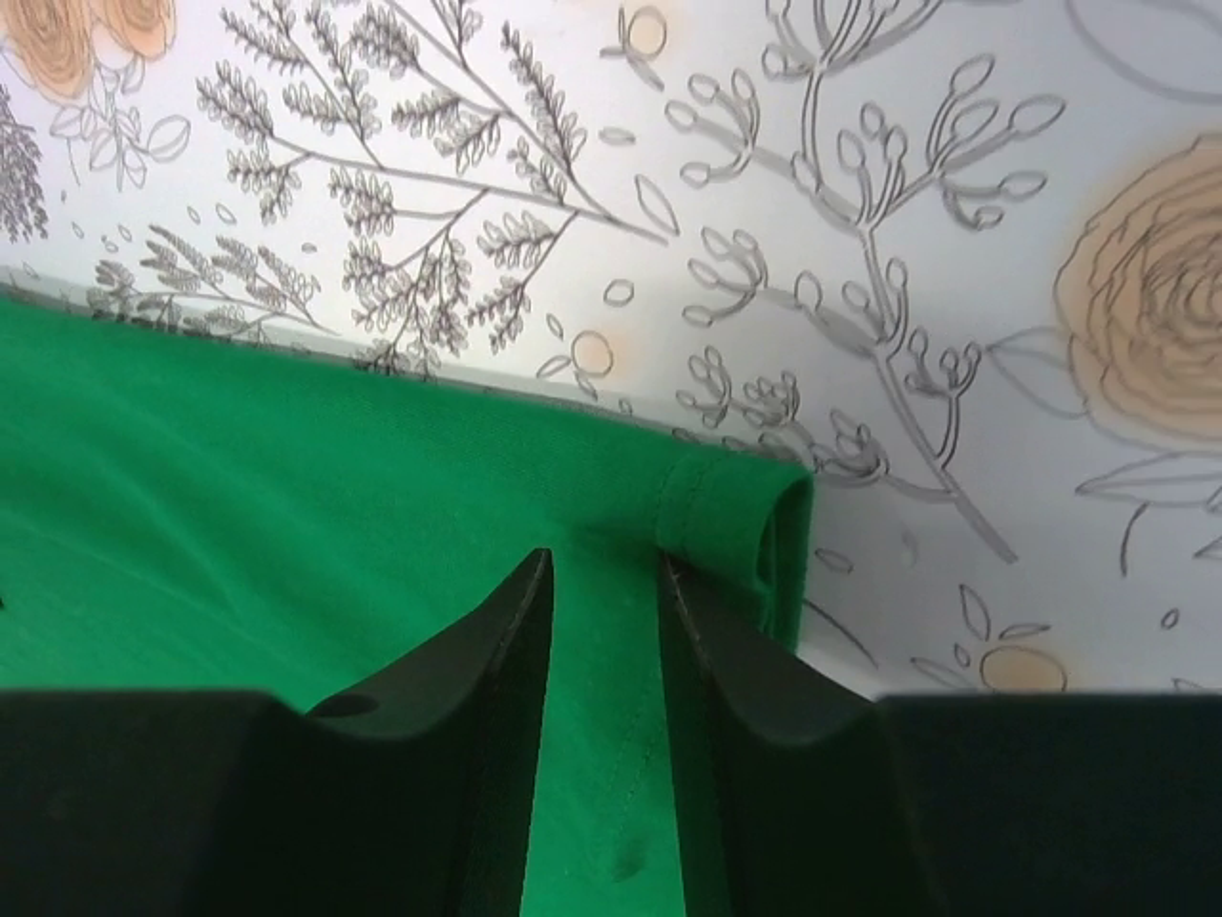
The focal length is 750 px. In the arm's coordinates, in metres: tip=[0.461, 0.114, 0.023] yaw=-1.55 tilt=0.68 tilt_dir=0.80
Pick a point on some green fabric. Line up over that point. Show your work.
Green fabric: pixel (231, 516)
Going straight down, the gripper lands at: (633, 538)
Gap right in the image ≈ -0.142 m
Gap up in the image ≈ -0.029 m (measured in the arm's xy plane; from this camera angle, the point appears above the landing spot)
Image right, in the arm's axes = (cos(yaw), sin(yaw)) = (cos(-1.55), sin(-1.55)) = (0.021, -1.000)
Image up, in the arm's axes = (-sin(yaw), cos(yaw)) = (1.000, 0.021)
Move = gap right × image right + gap up × image up = -0.142 × (0.021, -1.000) + (-0.029) × (1.000, 0.021) = (-0.032, 0.141) m
Goal = tip + move = (0.461, 0.114) + (-0.032, 0.141) = (0.429, 0.255) m
Distance to move = √((-0.032)² + 0.141²) = 0.145 m
Lined up before the move (within 0.02 m)? 0.145 ≥ 0.02, so no
